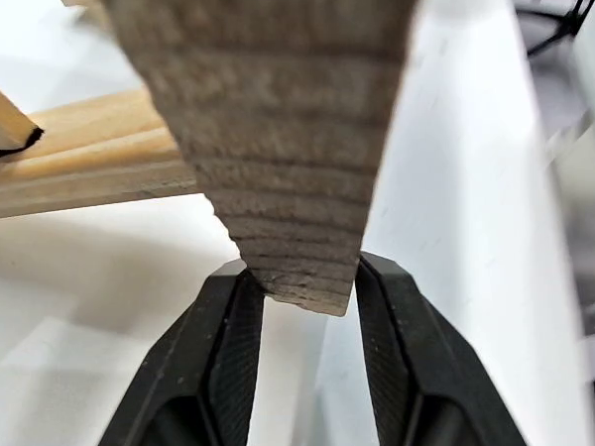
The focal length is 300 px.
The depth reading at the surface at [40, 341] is 13 centimeters.
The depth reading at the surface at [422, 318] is 6 centimeters.
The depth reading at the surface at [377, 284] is 7 centimeters.
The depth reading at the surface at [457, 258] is 16 centimeters.
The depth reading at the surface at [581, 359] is 14 centimeters.
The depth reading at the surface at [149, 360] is 6 centimeters.
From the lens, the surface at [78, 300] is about 14 centimeters away.
